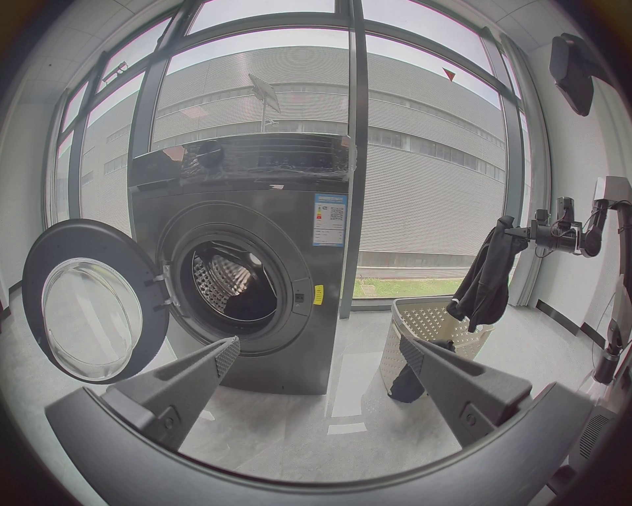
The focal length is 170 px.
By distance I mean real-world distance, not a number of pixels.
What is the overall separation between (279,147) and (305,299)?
1.133ft

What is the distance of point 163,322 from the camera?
14.40 inches

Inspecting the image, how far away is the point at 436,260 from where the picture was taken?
1110 millimetres

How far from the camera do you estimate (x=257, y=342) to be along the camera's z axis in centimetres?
45.1

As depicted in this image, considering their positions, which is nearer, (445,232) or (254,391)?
(254,391)

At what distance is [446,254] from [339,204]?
3.980 ft

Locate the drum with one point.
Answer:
(230, 290)

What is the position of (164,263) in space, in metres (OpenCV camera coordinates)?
(-0.422, 0.031, 0.380)

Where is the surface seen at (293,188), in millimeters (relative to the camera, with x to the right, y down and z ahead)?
(-44, -129, 330)

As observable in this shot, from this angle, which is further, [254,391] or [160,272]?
[254,391]

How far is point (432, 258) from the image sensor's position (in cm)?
110.4

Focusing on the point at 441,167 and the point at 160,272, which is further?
the point at 441,167

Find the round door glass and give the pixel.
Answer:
[89, 316]

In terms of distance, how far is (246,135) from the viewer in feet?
0.984

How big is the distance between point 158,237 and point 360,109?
100.4 centimetres

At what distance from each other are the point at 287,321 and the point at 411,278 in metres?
1.054

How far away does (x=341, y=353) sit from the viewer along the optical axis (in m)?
0.766

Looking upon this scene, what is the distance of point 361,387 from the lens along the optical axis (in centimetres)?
58.1

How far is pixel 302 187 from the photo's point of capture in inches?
12.97
